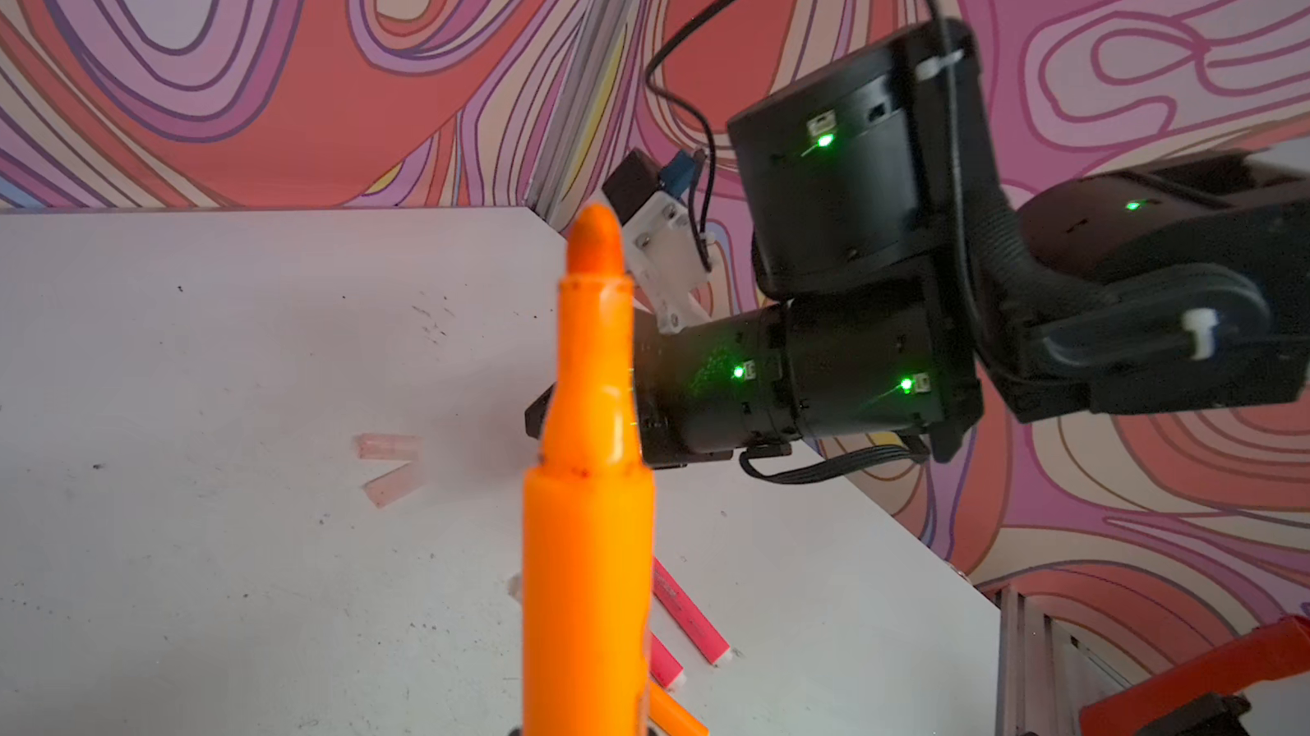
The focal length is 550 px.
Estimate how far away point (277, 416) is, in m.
0.344
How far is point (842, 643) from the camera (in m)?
0.419
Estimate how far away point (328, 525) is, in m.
0.309
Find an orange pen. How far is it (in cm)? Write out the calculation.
Location: (588, 485)
Edge pixels: (522, 578), (650, 581)
Apparent size = sqrt((650 - 522)**2 + (581 - 578)**2) = 128 px
Physical size ~ 1.5 cm
Distance from the camera = focal length * physical size / apparent size = 550 * 1.5 / 128 = 6.4 cm
